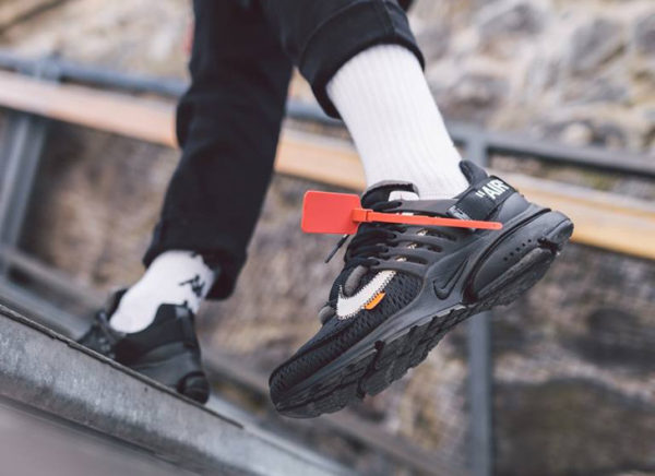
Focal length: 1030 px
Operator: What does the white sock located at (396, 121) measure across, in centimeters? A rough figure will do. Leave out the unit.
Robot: 8
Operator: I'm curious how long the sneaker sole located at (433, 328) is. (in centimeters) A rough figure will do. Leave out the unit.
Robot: 29
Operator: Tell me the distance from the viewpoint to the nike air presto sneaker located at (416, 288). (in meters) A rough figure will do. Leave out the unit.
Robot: 0.88
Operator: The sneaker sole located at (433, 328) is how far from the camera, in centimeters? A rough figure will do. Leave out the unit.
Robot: 89
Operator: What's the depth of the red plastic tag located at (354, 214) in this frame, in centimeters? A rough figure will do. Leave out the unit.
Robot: 90
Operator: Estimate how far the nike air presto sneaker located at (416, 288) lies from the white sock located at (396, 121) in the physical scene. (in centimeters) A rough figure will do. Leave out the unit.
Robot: 15
